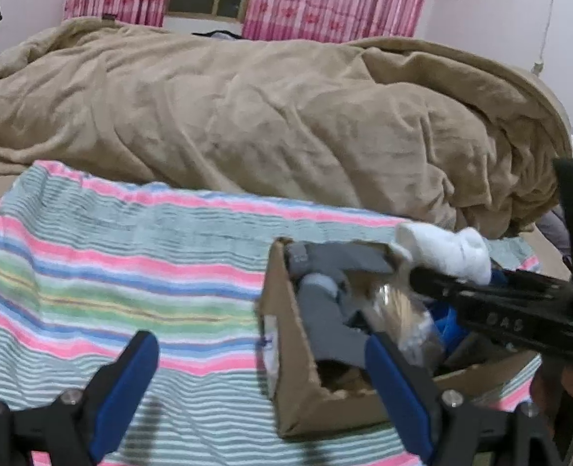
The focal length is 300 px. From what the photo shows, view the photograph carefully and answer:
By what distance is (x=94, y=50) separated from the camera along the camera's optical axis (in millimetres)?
351

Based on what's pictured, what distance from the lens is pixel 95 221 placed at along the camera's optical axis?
0.759 ft

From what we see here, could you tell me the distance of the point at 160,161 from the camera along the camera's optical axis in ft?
1.09

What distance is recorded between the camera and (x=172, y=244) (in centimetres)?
25.2

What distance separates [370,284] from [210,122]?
271 millimetres

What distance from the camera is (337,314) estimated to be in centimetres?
15.7

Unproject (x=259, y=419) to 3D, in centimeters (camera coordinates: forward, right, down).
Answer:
(15.5, -1.4, 11.1)

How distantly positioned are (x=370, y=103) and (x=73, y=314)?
415 mm

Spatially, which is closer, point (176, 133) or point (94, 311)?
point (94, 311)

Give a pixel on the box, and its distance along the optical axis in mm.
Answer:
(285,333), 163 mm

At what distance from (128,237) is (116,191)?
0.06 m

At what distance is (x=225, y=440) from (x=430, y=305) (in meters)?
0.18

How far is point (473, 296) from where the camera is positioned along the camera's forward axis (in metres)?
0.14

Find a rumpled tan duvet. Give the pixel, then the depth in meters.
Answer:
(237, 112), 0.358 meters

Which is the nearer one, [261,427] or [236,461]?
[236,461]

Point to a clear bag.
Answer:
(402, 313)

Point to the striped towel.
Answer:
(89, 283)

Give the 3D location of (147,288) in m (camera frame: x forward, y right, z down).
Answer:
(0.218, -0.110, 0.043)

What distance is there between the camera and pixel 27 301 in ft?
0.54

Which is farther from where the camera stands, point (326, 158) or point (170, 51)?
point (170, 51)

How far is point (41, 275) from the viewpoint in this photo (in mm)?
183
